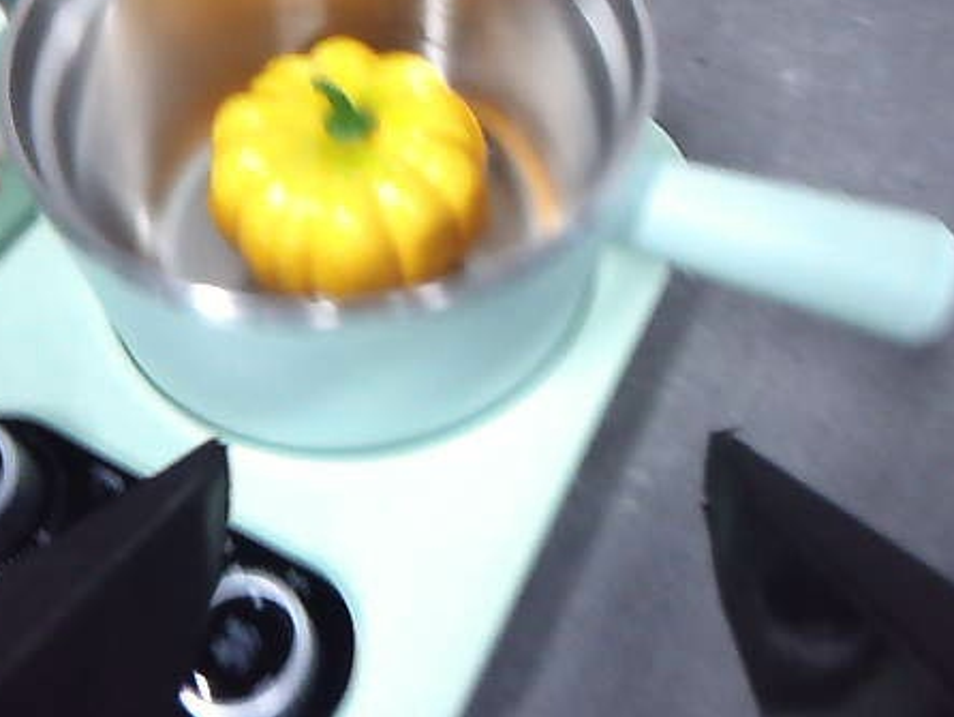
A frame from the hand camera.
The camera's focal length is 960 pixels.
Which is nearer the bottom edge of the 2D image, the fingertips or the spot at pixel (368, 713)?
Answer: The spot at pixel (368, 713)
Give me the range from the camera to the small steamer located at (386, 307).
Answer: Approximately 0.198 m
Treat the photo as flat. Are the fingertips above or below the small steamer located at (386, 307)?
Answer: Below
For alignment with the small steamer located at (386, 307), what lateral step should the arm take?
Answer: Left: 0.017 m
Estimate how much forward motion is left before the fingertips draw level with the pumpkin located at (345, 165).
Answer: Approximately 0.145 m
